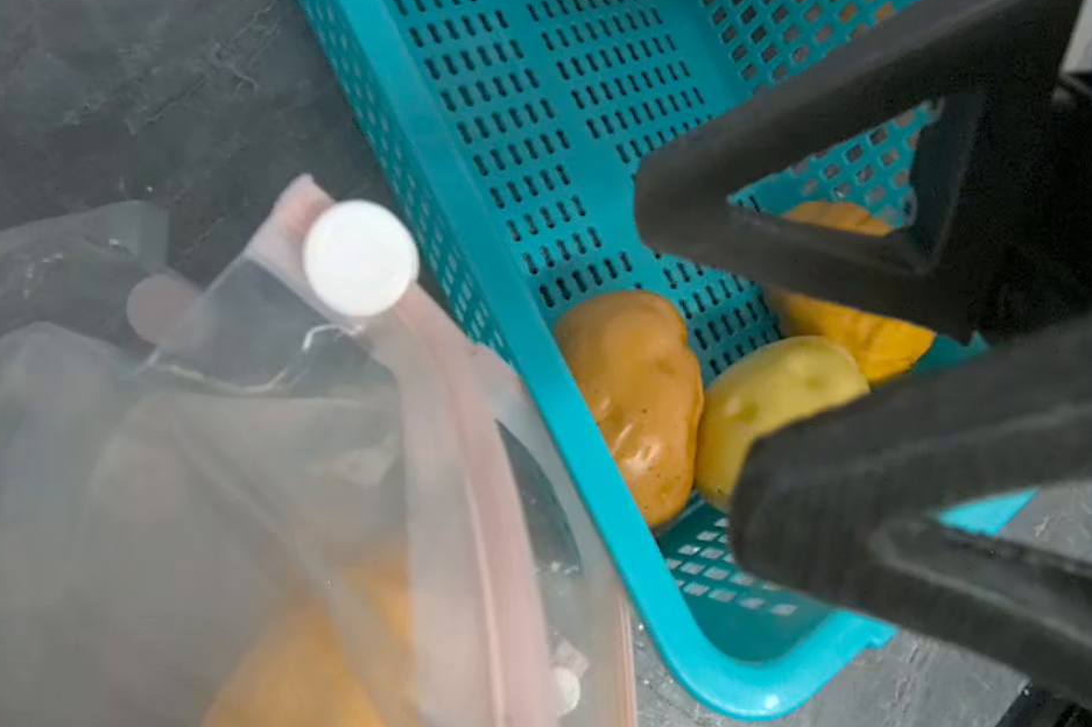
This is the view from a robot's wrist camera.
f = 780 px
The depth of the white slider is 11.7 cm.
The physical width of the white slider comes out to 1.7 cm.
